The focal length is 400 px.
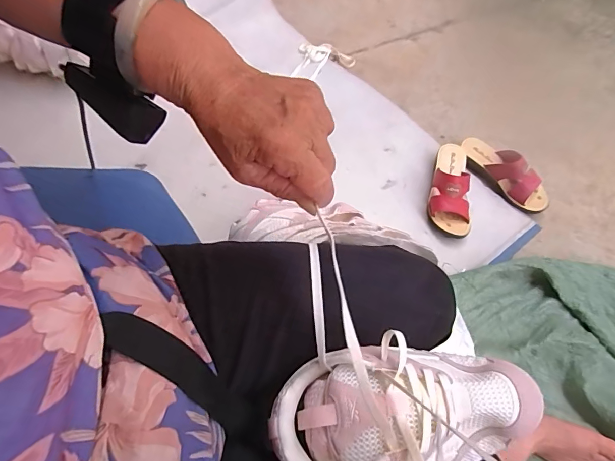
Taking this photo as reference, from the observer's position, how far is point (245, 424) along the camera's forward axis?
379mm

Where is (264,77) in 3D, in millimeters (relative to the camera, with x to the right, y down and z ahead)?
(-27, -98, 268)

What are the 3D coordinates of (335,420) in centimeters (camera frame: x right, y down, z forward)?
(2.2, 14.9, 30.8)

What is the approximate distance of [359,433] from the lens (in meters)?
0.300

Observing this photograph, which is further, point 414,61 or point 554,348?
point 414,61

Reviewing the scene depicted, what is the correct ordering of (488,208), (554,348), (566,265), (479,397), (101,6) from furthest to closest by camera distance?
(488,208)
(566,265)
(554,348)
(479,397)
(101,6)

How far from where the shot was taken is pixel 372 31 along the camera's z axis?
1197 millimetres

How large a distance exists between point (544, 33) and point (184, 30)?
130.0 centimetres

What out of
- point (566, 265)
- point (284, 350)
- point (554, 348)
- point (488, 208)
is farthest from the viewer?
point (488, 208)

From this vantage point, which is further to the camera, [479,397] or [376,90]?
[376,90]

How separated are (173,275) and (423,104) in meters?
0.874

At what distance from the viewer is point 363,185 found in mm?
923

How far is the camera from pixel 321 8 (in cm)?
125.0

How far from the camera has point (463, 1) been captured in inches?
48.68

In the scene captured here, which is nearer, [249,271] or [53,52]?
[249,271]

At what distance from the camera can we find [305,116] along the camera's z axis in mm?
247

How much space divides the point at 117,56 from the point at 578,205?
3.127 feet

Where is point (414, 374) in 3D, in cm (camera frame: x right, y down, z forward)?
(8.8, 11.8, 31.8)

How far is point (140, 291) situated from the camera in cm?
31.4

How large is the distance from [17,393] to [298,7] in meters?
1.314

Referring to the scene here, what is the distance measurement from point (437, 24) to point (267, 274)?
1103 mm

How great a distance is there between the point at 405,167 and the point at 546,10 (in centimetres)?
81.6

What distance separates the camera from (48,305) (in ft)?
0.650
